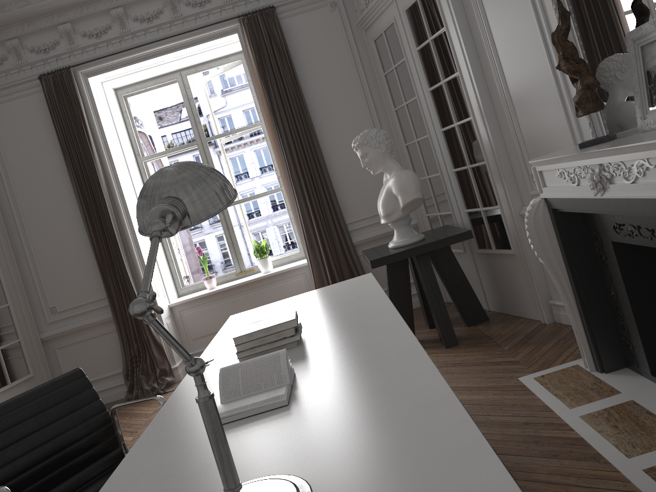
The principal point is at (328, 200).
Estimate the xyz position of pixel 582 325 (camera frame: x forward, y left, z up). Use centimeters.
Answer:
(293, -131, -65)

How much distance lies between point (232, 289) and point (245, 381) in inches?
161

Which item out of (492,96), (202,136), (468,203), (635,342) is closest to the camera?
(635,342)

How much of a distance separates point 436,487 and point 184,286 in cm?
554

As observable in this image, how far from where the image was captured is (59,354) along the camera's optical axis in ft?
17.6

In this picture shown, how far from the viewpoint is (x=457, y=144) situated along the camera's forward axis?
14.2ft

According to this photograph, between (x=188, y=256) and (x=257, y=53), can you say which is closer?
(x=257, y=53)

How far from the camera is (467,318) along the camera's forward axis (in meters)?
4.32

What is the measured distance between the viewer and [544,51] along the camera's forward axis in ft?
10.7

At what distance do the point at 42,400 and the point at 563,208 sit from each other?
7.77ft

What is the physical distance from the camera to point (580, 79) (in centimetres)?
258

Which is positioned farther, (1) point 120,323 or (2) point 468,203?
(1) point 120,323

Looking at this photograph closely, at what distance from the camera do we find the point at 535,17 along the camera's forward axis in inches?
127

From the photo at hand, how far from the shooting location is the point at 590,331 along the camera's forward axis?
2883 millimetres

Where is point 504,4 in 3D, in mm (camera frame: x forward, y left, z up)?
(3458, -1078, 1196)

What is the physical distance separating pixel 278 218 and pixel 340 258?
12.5 feet

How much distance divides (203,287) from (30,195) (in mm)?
1917

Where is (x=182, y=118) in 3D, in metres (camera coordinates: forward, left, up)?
(8.88, 2.28, 1.27)

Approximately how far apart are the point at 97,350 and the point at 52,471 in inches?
144

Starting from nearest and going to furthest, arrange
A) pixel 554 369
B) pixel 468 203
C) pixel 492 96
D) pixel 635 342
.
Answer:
1. pixel 635 342
2. pixel 554 369
3. pixel 492 96
4. pixel 468 203

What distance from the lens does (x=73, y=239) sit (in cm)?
538

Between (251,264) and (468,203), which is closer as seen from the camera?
(468,203)

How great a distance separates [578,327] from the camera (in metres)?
2.93
